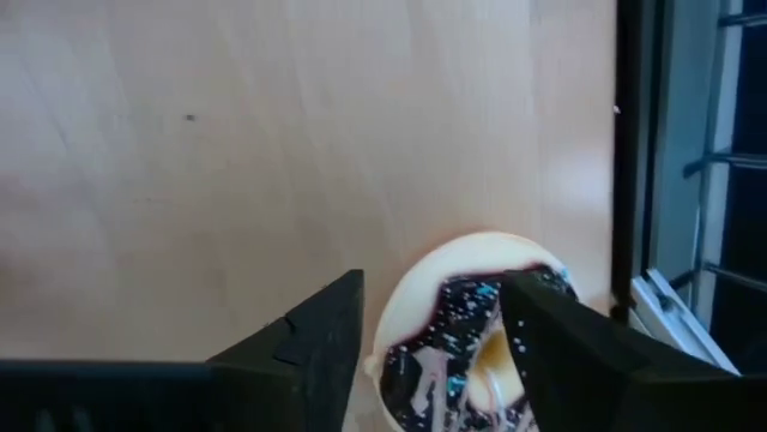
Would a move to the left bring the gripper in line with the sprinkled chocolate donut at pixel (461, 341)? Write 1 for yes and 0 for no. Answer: 0
